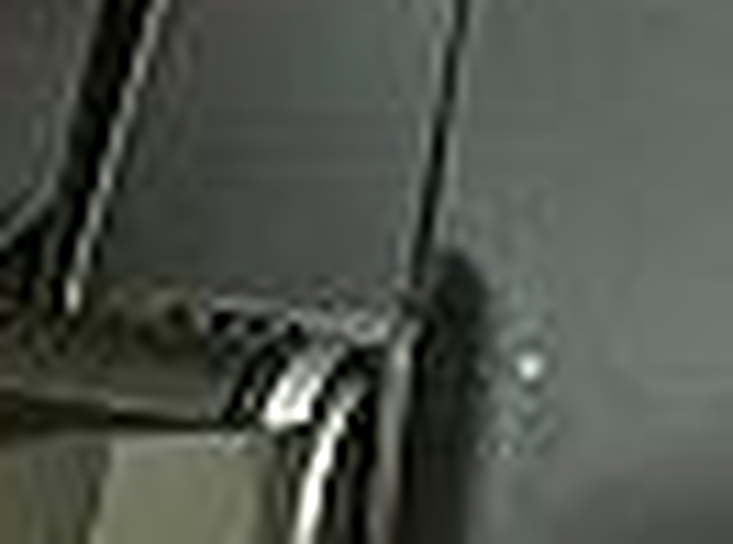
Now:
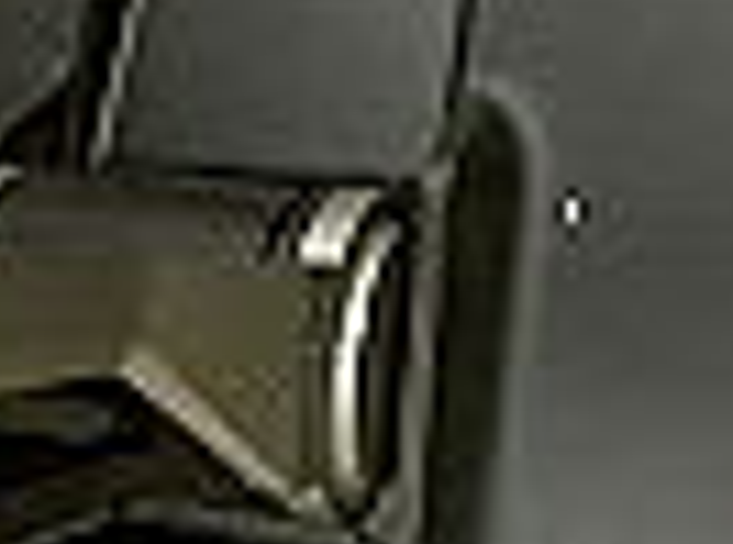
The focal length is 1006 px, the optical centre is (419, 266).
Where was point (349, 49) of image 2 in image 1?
[324, 192]
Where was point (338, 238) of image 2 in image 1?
[305, 396]
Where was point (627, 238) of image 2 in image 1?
[587, 397]
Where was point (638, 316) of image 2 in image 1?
[597, 474]
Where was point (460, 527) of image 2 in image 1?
out of view
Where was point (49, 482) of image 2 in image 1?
out of view
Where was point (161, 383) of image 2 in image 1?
out of view
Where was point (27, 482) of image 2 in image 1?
out of view
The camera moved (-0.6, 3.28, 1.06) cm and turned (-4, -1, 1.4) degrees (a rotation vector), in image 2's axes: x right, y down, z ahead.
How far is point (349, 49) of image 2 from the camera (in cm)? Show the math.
Same point in image 1: (324, 192)
Lens distortion: small
Corrected for the turn = (324, 192) rotated by (4, 1, -1.4) degrees = (338, 123)
Parallax in y = 123 - 49 = 74 px
Pixels from centre = 123 - 266 = -143 px
Depth = (focal length * move down - pixels from centre * move ahead) / parallax = (1006 * 3.28 - (-143) * 1.06) / 74 = (3299.68 - (-151.58)) / 74 = 3451.26 / 74 = 46.6 cm
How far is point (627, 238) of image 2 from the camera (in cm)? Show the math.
Same point in image 1: (587, 397)
Lens distortion: small
Corrected for the turn = (587, 397) rotated by (4, 1, -1.4) degrees = (606, 322)
Parallax in y = 322 - 238 = 84 px
Pixels from centre = 322 - 266 = 56 px
Depth = (focal length * move down - pixels from centre * move ahead) / parallax = (1006 * 3.28 - 56 * 1.06) / 84 = (3299.68 - 59.36) / 84 = 3240.32 / 84 = 38.6 cm
